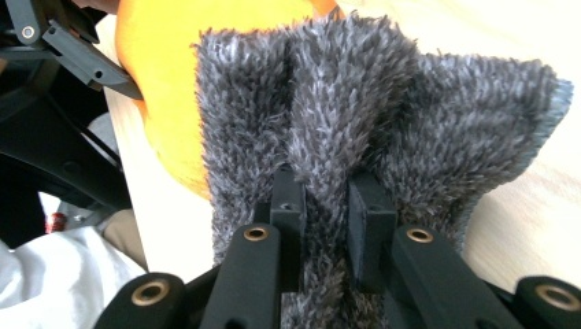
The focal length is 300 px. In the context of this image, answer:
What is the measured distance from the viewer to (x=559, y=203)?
0.125m

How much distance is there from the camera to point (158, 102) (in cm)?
17.2

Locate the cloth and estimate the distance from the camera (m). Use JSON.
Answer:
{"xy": [356, 96], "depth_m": 0.070}

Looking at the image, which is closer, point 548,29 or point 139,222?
point 548,29

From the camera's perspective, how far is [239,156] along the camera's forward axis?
8.7cm

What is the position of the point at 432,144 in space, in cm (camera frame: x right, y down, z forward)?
(3.7, -0.5, 7.7)

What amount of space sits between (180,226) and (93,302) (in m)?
0.131

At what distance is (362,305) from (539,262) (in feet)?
0.275

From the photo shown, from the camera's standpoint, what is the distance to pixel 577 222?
120mm

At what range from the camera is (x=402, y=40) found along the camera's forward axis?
6.9cm

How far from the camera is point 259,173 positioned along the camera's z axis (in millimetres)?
88

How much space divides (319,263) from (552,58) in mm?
169

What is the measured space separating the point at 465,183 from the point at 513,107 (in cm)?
2.1

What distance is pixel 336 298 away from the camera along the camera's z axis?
86 mm

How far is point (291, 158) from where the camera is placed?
85mm

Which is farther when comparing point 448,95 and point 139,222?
point 139,222

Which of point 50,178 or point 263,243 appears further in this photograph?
point 50,178

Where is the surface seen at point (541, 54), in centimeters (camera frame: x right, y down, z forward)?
(13.4, -5.9, 15.8)

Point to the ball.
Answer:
(165, 76)
